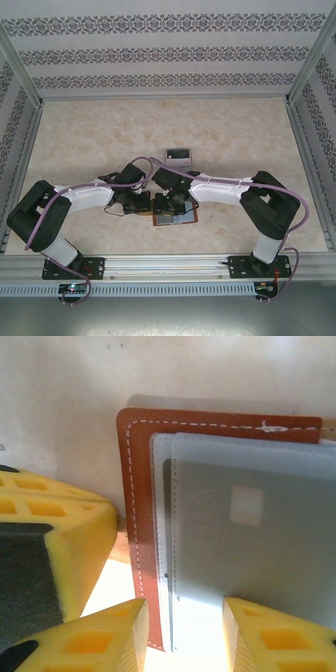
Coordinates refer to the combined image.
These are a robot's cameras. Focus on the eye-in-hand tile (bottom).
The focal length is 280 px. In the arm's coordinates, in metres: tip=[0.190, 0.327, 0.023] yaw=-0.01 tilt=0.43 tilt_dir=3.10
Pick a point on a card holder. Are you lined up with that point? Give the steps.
Card holder: pixel (134, 476)
Where the gripper would land: (195, 595)
Gap right in the picture ≈ -0.021 m
Gap up in the picture ≈ 0.043 m
Picture right, in the arm's axes = (cos(yaw), sin(yaw)) = (cos(-0.01), sin(-0.01)) = (1.000, -0.010)
Picture up, in the arm's axes = (-sin(yaw), cos(yaw)) = (0.010, 1.000)
Move = gap right · picture right + gap up · picture up = -0.021 · (1.000, -0.010) + 0.043 · (0.010, 1.000) = (-0.021, 0.043) m
Goal = tip + move = (0.190, 0.327) + (-0.021, 0.043) = (0.169, 0.370) m
Length of the move = √((-0.021)² + 0.043²) = 0.048 m
Lined up (within 0.02 m)? 0.048 ≥ 0.02, so no
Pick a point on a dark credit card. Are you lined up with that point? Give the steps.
Dark credit card: pixel (269, 547)
Where the gripper would land: (195, 595)
Gap right in the picture ≈ 0.023 m
Gap up in the picture ≈ 0.027 m
Picture right, in the arm's axes = (cos(yaw), sin(yaw)) = (cos(-0.01), sin(-0.01)) = (1.000, -0.010)
Picture up, in the arm's axes = (-sin(yaw), cos(yaw)) = (0.010, 1.000)
Move = gap right · picture right + gap up · picture up = 0.023 · (1.000, -0.010) + 0.027 · (0.010, 1.000) = (0.023, 0.027) m
Goal = tip + move = (0.190, 0.327) + (0.023, 0.027) = (0.213, 0.354) m
Length of the move = √(0.023² + 0.027²) = 0.035 m
Lined up (within 0.02 m)? 0.035 ≥ 0.02, so no
